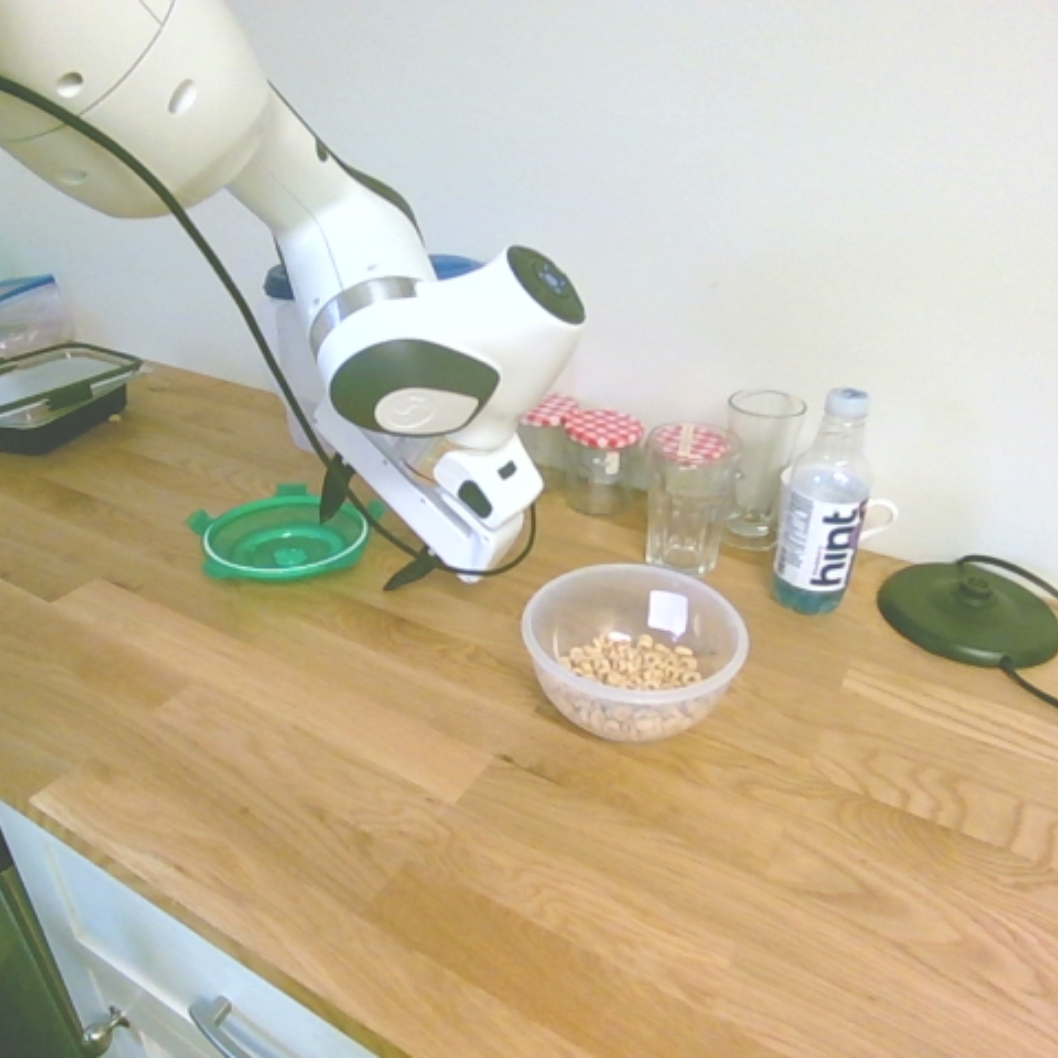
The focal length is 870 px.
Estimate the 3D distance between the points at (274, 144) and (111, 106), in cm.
18.1
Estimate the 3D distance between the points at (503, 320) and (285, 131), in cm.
16.5
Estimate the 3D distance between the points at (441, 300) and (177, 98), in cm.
22.4
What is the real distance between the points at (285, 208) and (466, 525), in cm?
27.1
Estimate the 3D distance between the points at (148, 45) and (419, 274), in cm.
25.1
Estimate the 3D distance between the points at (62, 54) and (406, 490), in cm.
43.5
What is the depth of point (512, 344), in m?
0.557
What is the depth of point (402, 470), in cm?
70.4
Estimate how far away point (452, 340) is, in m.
0.538
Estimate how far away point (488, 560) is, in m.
0.686
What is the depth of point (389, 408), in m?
0.543
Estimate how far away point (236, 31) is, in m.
0.353
